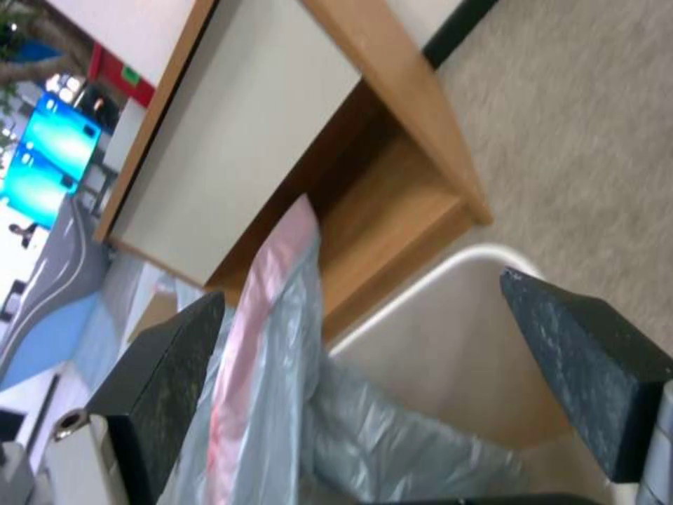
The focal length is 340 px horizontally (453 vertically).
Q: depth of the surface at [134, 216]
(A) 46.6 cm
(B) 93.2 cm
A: A
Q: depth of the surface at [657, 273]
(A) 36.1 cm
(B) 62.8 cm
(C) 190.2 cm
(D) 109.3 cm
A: A
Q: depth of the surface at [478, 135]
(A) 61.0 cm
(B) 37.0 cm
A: A
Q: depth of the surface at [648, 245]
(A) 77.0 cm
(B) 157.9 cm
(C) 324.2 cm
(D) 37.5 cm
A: D
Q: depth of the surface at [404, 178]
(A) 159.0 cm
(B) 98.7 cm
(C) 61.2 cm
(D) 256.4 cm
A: C
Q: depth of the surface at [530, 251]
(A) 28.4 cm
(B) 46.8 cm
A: B
